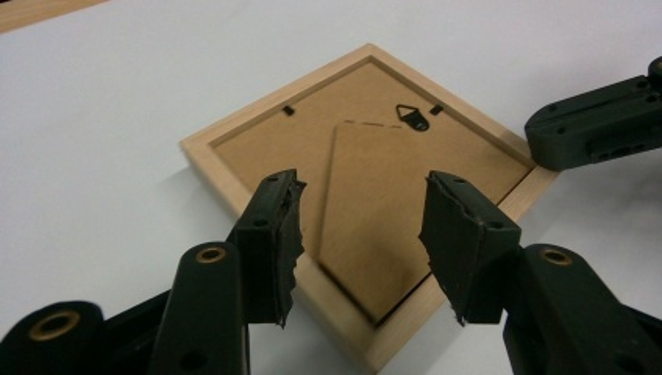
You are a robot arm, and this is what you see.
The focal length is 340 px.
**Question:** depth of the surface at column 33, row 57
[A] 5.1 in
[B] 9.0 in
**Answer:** [B]

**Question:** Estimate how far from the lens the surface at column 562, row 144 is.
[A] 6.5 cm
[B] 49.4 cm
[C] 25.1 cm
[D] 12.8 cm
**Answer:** [D]

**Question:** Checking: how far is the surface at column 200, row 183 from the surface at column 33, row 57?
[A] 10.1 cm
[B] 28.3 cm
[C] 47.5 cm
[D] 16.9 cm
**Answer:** [D]

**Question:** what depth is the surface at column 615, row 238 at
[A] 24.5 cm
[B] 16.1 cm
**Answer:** [B]

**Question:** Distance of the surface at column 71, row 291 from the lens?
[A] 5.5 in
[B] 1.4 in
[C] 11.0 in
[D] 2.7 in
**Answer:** [A]

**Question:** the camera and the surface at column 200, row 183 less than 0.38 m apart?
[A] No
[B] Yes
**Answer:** [B]

